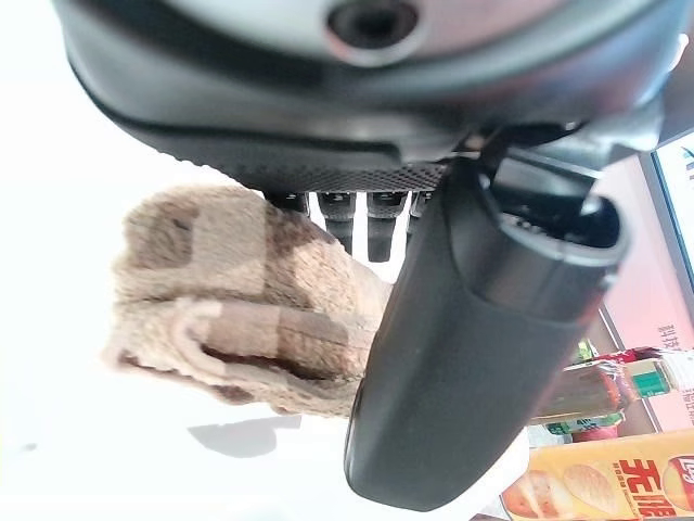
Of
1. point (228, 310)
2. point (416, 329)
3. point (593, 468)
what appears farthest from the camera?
point (593, 468)

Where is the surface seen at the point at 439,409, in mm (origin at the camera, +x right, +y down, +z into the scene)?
(16, 29, 70)

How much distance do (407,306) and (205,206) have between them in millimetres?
70

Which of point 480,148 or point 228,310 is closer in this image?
point 480,148

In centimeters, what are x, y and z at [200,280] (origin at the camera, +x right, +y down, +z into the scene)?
(-4.7, 0.2, 9.5)

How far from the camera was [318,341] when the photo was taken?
107mm

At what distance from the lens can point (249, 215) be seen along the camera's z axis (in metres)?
0.101

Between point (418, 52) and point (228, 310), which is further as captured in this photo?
point (228, 310)

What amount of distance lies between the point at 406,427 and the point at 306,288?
54 millimetres

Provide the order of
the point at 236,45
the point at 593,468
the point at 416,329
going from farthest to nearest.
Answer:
the point at 593,468
the point at 416,329
the point at 236,45

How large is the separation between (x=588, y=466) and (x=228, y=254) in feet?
1.187

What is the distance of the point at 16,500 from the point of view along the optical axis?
0.086 meters

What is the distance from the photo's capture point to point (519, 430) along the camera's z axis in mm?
74

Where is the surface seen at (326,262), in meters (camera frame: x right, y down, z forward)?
(-0.013, -0.004, 0.114)

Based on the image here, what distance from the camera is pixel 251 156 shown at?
61mm

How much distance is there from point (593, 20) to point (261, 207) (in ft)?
0.286

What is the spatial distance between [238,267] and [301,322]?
1.02 inches

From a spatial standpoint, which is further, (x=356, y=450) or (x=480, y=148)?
(x=356, y=450)

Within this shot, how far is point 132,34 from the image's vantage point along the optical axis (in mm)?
40

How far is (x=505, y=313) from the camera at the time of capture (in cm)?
5.5

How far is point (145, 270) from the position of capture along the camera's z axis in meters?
0.090

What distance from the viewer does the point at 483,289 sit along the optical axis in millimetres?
54

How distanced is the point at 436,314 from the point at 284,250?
6.1 centimetres
